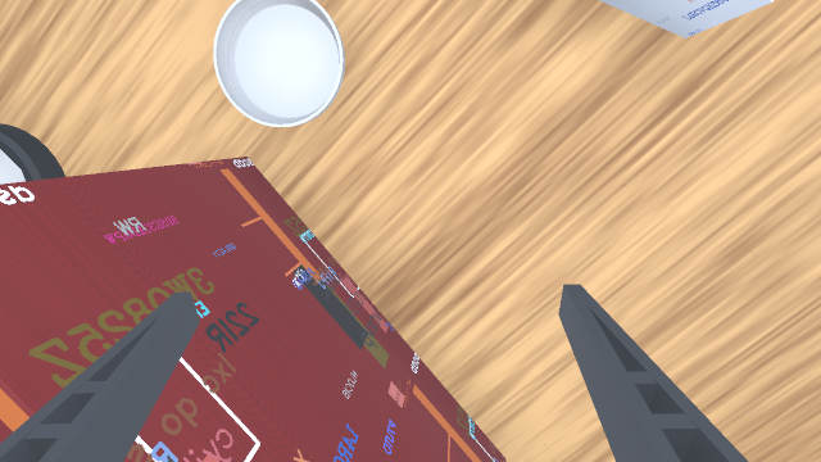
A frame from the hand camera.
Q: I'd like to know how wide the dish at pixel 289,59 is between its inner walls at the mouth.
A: 2.7in
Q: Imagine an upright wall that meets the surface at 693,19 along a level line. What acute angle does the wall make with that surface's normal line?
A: 90 degrees
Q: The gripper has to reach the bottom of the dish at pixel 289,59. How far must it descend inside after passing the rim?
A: 0.6in
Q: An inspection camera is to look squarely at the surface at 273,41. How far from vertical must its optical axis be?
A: 0 degrees
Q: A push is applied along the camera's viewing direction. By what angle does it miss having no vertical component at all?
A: 77 degrees
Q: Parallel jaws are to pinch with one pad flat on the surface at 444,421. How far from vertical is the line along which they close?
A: 90 degrees
